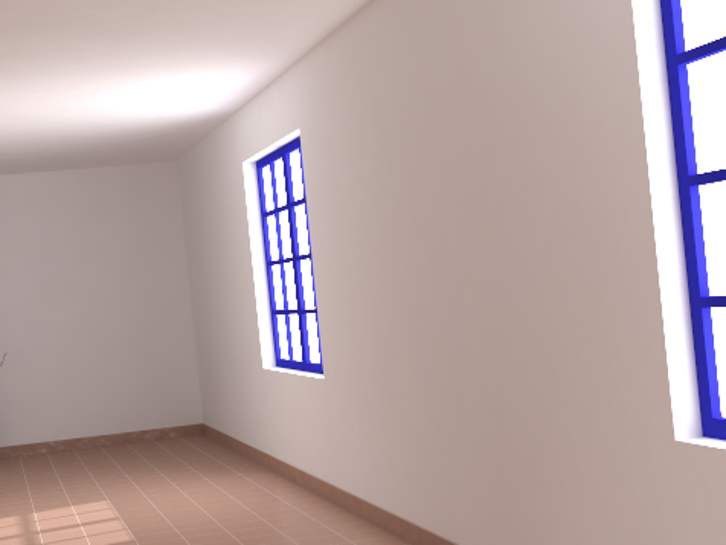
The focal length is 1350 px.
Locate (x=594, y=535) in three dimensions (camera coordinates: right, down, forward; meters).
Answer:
(0.74, 0.85, 4.44)

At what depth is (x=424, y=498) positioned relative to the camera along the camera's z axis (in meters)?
6.11

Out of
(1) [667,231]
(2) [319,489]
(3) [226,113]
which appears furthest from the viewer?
(3) [226,113]

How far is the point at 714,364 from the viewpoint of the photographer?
385cm

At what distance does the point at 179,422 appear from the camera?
12163 mm

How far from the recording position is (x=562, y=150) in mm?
4403

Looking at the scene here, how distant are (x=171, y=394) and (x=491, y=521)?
7.19m

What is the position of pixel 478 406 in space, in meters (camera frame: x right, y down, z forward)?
(0.45, 0.53, 5.35)

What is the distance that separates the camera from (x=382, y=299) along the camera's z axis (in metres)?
6.46

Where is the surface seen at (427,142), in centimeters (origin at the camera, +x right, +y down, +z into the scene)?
(26, -53, 563)

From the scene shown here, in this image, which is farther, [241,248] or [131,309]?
[131,309]

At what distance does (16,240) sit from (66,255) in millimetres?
464

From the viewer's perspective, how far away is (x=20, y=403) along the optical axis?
38.6 feet

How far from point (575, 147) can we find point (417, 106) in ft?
4.94

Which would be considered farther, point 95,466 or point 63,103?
point 95,466

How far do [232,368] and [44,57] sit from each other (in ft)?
14.2

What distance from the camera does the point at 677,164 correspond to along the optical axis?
12.8ft

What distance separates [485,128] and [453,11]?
52 centimetres

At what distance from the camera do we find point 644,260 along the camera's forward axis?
3947 millimetres

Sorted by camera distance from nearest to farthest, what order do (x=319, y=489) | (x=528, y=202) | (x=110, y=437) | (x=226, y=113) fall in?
(x=528, y=202), (x=319, y=489), (x=226, y=113), (x=110, y=437)

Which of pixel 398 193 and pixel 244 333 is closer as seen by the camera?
pixel 398 193

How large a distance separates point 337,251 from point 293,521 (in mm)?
1462

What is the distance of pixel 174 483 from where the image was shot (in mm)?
9111
